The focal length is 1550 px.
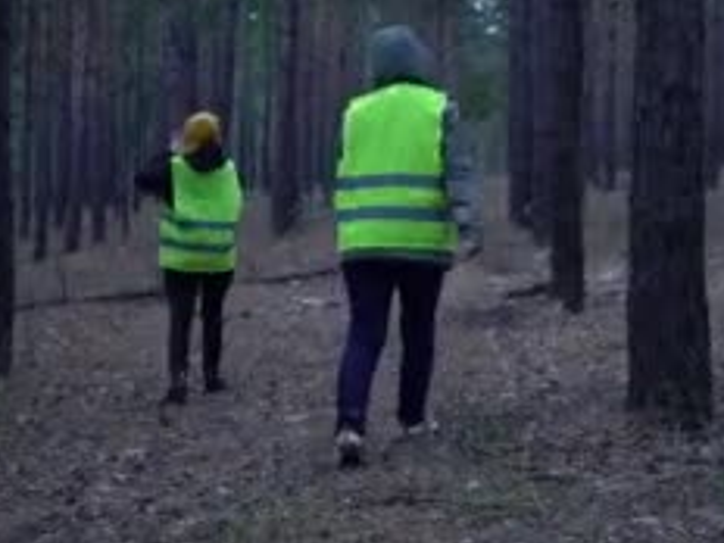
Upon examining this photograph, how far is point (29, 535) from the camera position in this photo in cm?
770

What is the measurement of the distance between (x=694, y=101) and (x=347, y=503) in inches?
108

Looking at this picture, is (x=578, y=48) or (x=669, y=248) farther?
(x=578, y=48)

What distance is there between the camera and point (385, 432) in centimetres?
955

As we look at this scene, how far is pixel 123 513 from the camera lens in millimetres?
8074

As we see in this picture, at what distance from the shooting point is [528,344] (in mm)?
13139

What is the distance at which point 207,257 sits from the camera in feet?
38.6

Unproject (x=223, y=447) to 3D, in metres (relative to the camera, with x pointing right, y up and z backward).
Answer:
(-0.87, -1.11, -9.84)

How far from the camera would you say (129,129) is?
138 ft

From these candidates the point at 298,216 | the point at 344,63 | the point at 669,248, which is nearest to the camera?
the point at 669,248

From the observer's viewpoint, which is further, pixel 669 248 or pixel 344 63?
pixel 344 63

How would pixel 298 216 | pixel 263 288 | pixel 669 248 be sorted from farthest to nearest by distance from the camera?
1. pixel 298 216
2. pixel 263 288
3. pixel 669 248

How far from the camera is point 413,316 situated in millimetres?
8361

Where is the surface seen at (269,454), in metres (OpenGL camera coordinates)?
(-0.54, -1.09, -9.29)

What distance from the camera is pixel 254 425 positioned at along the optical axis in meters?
10.6

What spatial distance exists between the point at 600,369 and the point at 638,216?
3058 millimetres

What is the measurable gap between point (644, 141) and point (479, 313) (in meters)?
7.73

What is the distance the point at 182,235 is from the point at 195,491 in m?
3.62

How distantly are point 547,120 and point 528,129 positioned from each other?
22.1ft

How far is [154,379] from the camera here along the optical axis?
1384cm

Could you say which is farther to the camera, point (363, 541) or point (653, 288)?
point (653, 288)

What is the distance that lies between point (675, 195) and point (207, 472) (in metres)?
3.14

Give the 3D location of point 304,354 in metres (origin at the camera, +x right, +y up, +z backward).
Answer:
(-0.54, -0.78, -14.76)
